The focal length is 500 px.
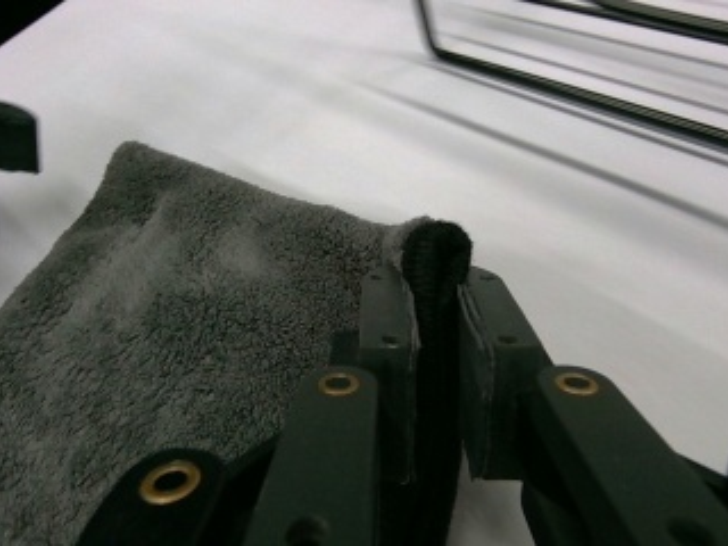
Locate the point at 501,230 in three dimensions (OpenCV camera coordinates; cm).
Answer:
(4.1, -1.3, 14.7)

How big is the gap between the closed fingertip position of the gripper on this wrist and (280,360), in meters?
0.04

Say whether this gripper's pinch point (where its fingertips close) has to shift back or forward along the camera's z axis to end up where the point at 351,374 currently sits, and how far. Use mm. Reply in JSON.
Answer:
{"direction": "back", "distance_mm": 39}

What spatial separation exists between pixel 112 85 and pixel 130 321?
0.17 meters

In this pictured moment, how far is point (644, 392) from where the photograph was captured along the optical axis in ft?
0.37

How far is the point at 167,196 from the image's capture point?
19.3cm

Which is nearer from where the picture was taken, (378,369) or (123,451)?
(378,369)

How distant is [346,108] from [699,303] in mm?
141

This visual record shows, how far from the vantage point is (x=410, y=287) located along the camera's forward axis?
95mm

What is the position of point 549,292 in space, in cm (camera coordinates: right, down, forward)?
(5.0, 0.5, 13.2)

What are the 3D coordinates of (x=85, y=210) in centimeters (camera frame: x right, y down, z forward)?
(-11.2, -2.5, 20.4)

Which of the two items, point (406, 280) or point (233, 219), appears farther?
point (233, 219)

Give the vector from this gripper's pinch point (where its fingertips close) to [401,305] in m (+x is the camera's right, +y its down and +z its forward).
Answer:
(-0.007, 0.000, -0.022)

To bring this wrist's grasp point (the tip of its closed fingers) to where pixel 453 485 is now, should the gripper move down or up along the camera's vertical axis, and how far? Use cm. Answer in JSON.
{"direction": "down", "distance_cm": 3.2}

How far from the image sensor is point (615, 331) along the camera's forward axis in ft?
0.40

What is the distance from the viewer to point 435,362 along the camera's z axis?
0.09 m

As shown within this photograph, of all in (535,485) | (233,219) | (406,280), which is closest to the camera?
(535,485)

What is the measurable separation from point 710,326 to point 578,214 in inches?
1.78

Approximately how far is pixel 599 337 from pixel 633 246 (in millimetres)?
29

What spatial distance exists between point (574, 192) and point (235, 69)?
17.1cm

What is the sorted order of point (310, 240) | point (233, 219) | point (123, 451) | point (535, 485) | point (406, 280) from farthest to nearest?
point (233, 219) → point (310, 240) → point (123, 451) → point (406, 280) → point (535, 485)

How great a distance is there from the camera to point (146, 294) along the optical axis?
0.17m

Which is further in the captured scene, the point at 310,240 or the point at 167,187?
the point at 167,187

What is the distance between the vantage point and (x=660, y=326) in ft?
0.39

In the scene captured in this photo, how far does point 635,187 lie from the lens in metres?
0.14

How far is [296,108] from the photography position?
20.8cm

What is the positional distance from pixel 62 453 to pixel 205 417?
0.04 metres
